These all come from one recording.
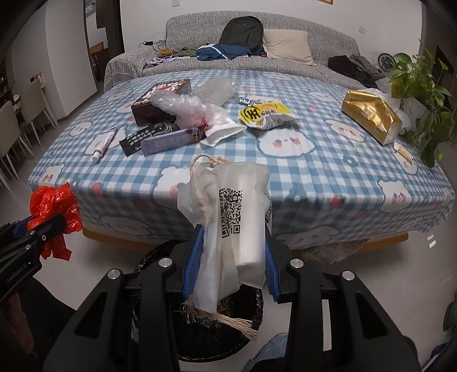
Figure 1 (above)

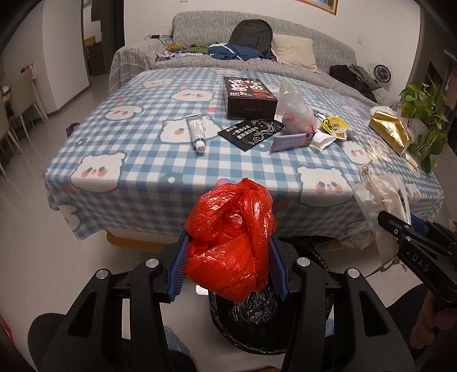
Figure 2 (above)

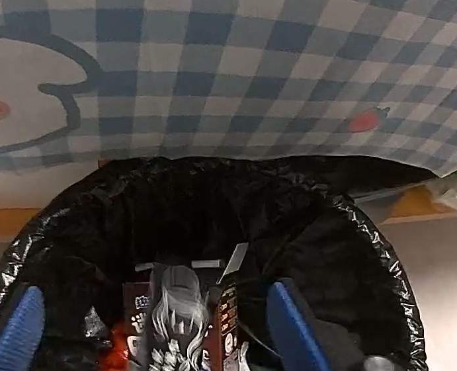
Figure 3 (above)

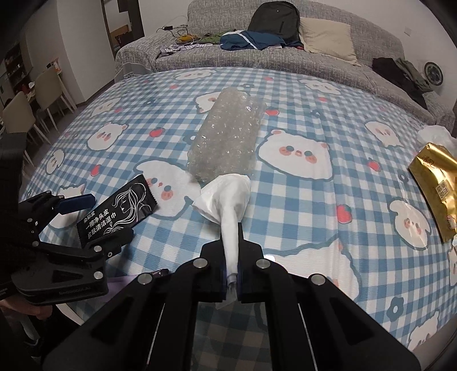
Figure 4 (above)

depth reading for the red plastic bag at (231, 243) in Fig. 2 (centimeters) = 9.4
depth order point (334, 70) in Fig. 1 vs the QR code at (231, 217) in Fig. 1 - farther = point (334, 70) in Fig. 1
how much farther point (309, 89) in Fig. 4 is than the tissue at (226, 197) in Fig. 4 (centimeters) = 19.3
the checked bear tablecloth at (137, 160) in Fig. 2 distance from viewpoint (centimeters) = 22.3
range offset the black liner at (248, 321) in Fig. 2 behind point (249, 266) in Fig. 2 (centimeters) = 36.2
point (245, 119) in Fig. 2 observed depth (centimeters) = 31.0
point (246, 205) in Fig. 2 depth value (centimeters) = 10.5
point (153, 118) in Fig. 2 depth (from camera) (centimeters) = 29.6
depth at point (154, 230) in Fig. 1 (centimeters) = 27.8
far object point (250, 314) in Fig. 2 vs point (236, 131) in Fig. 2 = point (250, 314) in Fig. 2
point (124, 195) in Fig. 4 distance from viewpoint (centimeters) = 17.5
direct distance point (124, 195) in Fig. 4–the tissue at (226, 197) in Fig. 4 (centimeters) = 12.8
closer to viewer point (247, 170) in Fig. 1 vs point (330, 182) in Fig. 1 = point (247, 170) in Fig. 1
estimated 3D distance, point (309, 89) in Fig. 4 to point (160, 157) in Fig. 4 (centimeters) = 33.9
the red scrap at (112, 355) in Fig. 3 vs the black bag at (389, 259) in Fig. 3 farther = red scrap
